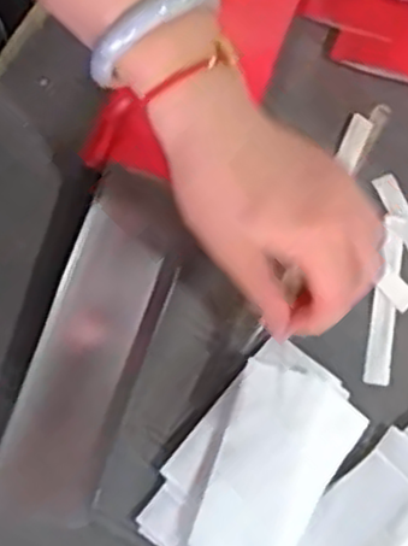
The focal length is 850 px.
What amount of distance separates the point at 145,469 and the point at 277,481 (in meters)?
0.07

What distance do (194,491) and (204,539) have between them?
0.075 ft

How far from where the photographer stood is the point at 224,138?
14.68 inches

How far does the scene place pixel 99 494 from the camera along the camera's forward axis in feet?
1.48

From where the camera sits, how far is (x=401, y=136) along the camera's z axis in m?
0.48

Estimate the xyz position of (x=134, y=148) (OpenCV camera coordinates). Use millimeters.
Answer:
(-36, -64, 436)

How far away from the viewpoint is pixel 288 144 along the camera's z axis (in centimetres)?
38.8

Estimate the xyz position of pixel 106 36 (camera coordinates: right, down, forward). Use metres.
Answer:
(-0.044, -0.106, 0.379)

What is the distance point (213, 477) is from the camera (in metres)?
0.44

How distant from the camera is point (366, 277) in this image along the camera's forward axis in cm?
39.1

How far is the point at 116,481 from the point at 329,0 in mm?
293

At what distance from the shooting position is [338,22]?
19.00 inches

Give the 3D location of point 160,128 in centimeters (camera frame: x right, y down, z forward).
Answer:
(-2.0, -6.6, 38.4)

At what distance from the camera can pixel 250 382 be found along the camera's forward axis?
44.7 cm

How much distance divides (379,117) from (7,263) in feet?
0.73

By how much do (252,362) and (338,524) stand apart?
0.298ft

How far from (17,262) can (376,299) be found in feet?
0.64

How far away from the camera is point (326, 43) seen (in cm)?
48.7
